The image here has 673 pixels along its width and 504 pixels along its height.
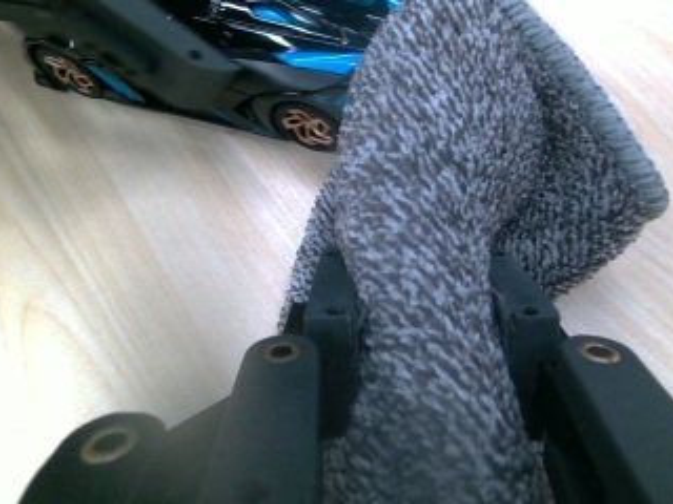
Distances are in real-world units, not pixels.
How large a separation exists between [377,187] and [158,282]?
86 millimetres

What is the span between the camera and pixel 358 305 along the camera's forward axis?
7.5cm

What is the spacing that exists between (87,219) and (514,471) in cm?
14.3

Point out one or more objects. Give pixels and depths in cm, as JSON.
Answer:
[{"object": "grey knitted cloth", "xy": [453, 211], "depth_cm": 7.7}]

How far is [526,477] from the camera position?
0.063 m

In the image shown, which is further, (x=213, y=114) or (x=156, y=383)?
(x=213, y=114)

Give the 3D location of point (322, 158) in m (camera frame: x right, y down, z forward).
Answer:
(-0.004, -0.030, 0.149)

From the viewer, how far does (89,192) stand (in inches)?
6.14

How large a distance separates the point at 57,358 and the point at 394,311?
10.8 centimetres

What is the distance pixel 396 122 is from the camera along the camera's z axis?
0.080m

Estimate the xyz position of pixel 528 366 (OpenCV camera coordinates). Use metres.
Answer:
(0.030, 0.018, 0.070)

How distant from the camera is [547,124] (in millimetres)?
86

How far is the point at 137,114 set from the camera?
0.168 meters

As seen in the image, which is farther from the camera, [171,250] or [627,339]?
[171,250]

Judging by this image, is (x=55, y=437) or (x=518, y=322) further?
(x=55, y=437)

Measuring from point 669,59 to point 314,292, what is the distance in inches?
6.15

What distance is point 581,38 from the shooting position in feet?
0.516

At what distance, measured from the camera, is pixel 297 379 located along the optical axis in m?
0.062
